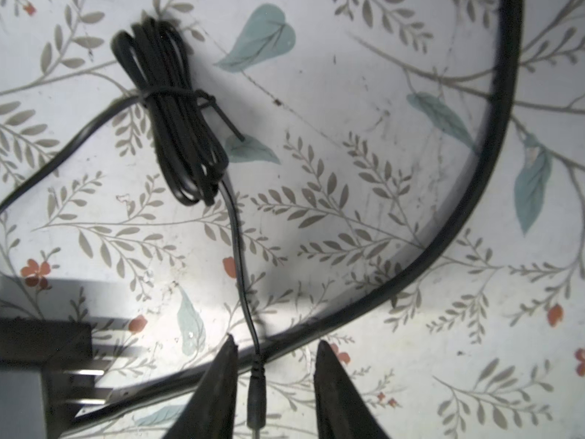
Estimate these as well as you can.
In a mirrored copy of this image, which would be further right, the plug located at <256, 399> or the black power adapter located at <1, 379>?
The black power adapter
In a horizontally flipped, selfie-style version of this photo, is the black power adapter located at <1, 379> on the left or right?
Right
